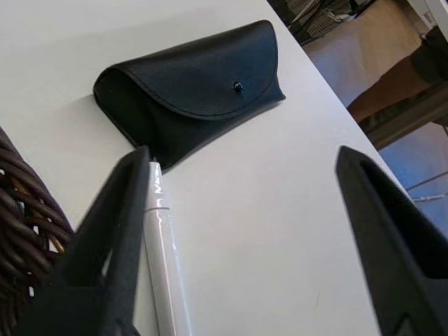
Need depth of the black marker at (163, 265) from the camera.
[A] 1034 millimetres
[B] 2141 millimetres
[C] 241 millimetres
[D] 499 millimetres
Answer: [C] 241 millimetres
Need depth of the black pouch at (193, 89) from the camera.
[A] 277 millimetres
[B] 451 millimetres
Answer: [A] 277 millimetres
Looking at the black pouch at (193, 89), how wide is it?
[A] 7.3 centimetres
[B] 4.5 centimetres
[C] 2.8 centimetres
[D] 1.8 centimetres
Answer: [A] 7.3 centimetres
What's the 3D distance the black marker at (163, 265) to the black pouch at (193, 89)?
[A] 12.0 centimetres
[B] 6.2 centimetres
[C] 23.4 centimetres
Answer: [A] 12.0 centimetres
